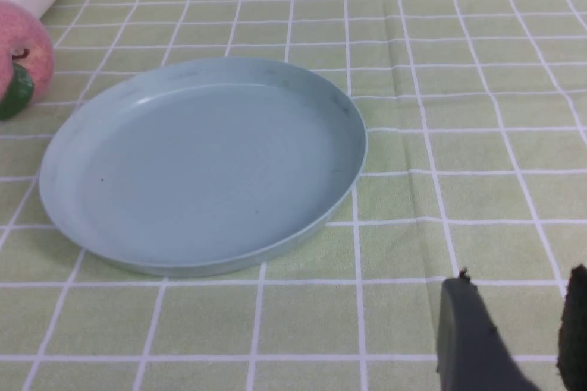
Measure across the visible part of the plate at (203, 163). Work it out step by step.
Physical size ≈ 18.7 cm
Edge pixels: (42, 205), (365, 130)
Size in the image = sqrt((365 - 42)^2 + (205 - 130)^2) = 332 px
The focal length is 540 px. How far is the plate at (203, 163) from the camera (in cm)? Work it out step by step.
Depth = focal length * physical size / size in the image = 540 * 18.7 / 332 = 30.4 cm
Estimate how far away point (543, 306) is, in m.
0.250
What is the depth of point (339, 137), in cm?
33.7
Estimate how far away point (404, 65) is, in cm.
40.7
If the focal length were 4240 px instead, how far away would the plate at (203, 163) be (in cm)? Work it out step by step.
Depth = focal length * physical size / size in the image = 4240 * 18.7 / 332 = 238.8 cm
